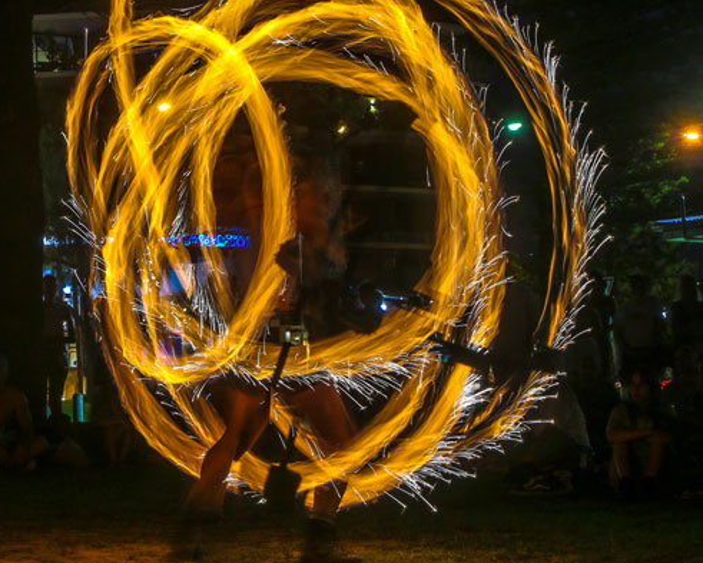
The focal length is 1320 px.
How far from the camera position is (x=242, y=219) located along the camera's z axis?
816 centimetres

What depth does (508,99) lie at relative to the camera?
3571cm

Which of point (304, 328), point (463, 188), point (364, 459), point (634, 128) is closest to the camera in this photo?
point (304, 328)

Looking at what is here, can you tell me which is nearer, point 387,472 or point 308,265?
point 308,265

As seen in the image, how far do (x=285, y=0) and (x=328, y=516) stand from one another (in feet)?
17.4

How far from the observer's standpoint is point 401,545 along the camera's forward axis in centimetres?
725

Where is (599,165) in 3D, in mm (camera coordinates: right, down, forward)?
(5681, -2660, 30185)

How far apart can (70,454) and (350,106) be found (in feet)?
30.4

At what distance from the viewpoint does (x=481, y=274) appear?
9246 mm

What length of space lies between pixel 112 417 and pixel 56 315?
12.2 ft

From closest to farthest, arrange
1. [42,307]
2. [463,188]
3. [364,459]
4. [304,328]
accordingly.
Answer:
1. [304,328]
2. [364,459]
3. [463,188]
4. [42,307]

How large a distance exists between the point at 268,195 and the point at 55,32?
27374 mm

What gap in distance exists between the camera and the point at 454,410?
8710 mm

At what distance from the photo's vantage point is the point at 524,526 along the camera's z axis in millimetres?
7964

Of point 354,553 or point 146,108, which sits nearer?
point 354,553

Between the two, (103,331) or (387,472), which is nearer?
(387,472)

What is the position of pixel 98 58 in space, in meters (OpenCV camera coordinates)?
(-1.80, -1.59, 9.32)

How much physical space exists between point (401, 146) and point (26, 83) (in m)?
16.4

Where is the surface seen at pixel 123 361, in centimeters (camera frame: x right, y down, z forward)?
(-155, 54, 898)

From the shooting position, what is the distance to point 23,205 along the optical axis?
13699 mm

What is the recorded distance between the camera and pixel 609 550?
6970mm

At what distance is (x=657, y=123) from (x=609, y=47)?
2.81 m

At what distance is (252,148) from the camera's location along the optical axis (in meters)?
9.28
